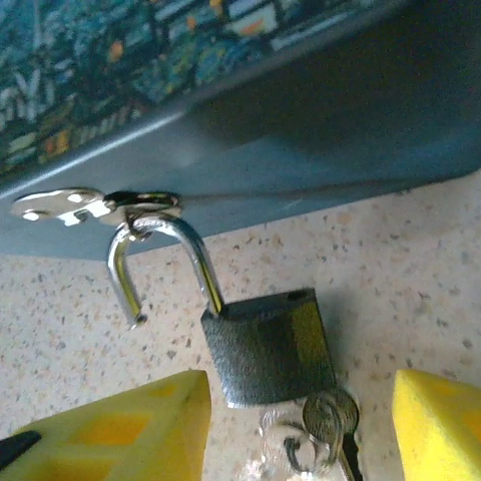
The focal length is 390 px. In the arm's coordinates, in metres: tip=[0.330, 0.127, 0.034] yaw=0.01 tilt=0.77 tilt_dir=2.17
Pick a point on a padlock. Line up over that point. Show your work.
Padlock: pixel (269, 346)
Spot straight below the gripper: (324, 380)
Offset right in the image ≈ -0.010 m
Offset up in the image ≈ 0.009 m
Image right, in the arm's axes = (cos(yaw), sin(yaw)) = (cos(0.01), sin(0.01)) = (1.000, 0.010)
Image up, in the arm's axes = (-sin(yaw), cos(yaw)) = (-0.010, 1.000)
Move = offset right * image right + offset up * image up = -0.010 * (1.000, 0.010) + 0.009 * (-0.010, 1.000) = (-0.010, 0.009) m
New position = tip + move = (0.330, 0.127) + (-0.010, 0.009) = (0.320, 0.136) m
Length of the move = sqrt((-0.010)^2 + 0.009^2) = 0.013 m
Lined up already (within 0.02 m)? 0.013 < 0.02, so yes
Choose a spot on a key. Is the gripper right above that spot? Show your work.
Key: pixel (328, 414)
Spot straight below the gripper: (324, 380)
Offset right in the image ≈ -0.002 m
Offset up in the image ≈ -0.011 m
Image right, in the arm's axes = (cos(yaw), sin(yaw)) = (cos(0.01), sin(0.01)) = (1.000, 0.010)
Image up, in the arm's axes = (-sin(yaw), cos(yaw)) = (-0.010, 1.000)
Move = offset right * image right + offset up * image up = -0.002 * (1.000, 0.010) + (-0.011) * (-0.010, 1.000) = (-0.002, -0.011) m
New position = tip + move = (0.330, 0.127) + (-0.002, -0.011) = (0.328, 0.116) m
Length of the move = sqrt((-0.002)^2 + (-0.011)^2) = 0.011 m
Lined up (within 0.02 m)? 0.011 < 0.02, so yes
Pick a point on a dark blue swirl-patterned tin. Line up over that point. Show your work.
Dark blue swirl-patterned tin: pixel (275, 130)
Spot straight below the gripper: (324, 380)
Offset right in the image ≈ 0.014 m (as if seen from straight overhead; perspective puts the point's pixel left of the landing spot)
Offset up in the image ≈ 0.048 m
Image right, in the arm's axes = (cos(yaw), sin(yaw)) = (cos(0.01), sin(0.01)) = (1.000, 0.010)
Image up, in the arm's axes = (-sin(yaw), cos(yaw)) = (-0.010, 1.000)
Move = offset right * image right + offset up * image up = 0.014 * (1.000, 0.010) + 0.048 * (-0.010, 1.000) = (0.014, 0.048) m
New position = tip + move = (0.330, 0.127) + (0.014, 0.048) = (0.344, 0.175) m
Length of the move = sqrt(0.014^2 + 0.048^2) = 0.050 m
Lined up already (within 0.02 m)? 0.050 >= 0.02, so no
